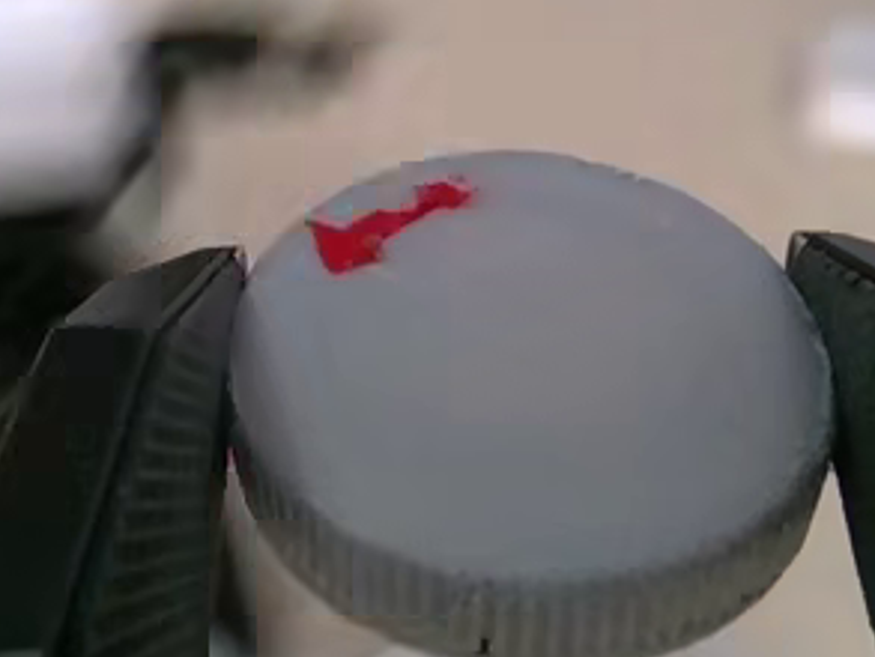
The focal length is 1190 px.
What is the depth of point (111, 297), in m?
0.091
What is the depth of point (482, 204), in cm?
10.9
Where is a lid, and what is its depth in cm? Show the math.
Location: (527, 398)
Edges: (234, 409), (831, 409)
Span in the image = 831 - 234 = 597 px
Actual span ≈ 4.6 cm
Distance = focal length · actual span / span in the image = 1190 · 4.6 / 597 = 9.2 cm
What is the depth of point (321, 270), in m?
0.103
